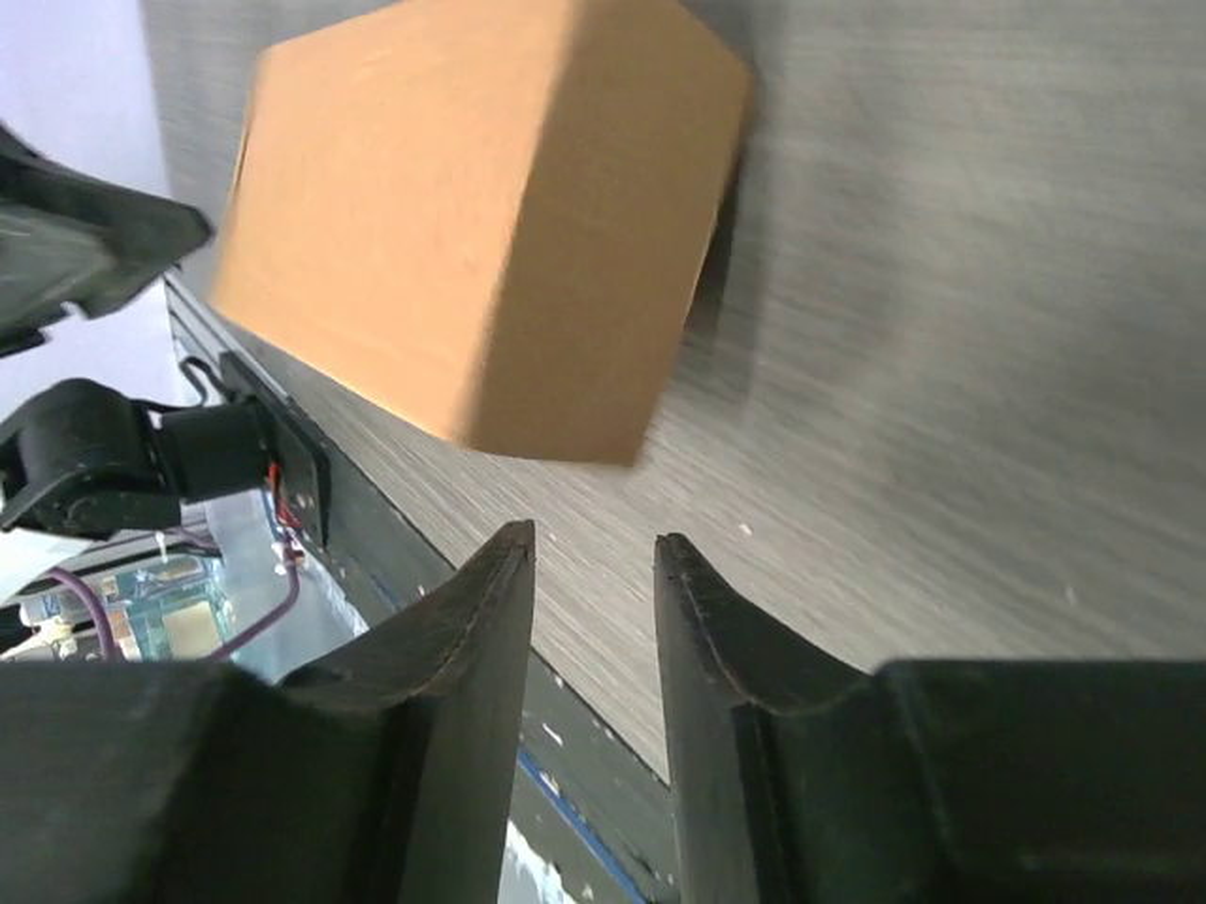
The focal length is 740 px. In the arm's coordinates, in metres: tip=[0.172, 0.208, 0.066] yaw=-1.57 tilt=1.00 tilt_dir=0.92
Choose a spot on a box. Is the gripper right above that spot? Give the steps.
Box: pixel (479, 189)
Spot straight below the gripper: (767, 479)
Error right in the image ≈ -0.026 m
Error up in the image ≈ 0.067 m
Image right, in the arm's axes = (cos(yaw), sin(yaw)) = (cos(-1.57), sin(-1.57)) = (0.001, -1.000)
Image up, in the arm's axes = (-sin(yaw), cos(yaw)) = (1.000, 0.001)
Move = error right × image right + error up × image up = -0.026 × (0.001, -1.000) + 0.067 × (1.000, 0.001) = (0.067, 0.026) m
New position = tip + move = (0.172, 0.208) + (0.067, 0.026) = (0.239, 0.234) m
Distance to move = √(0.067² + 0.026²) = 0.072 m
Lined up (within 0.02 m)? 0.072 ≥ 0.02, so no
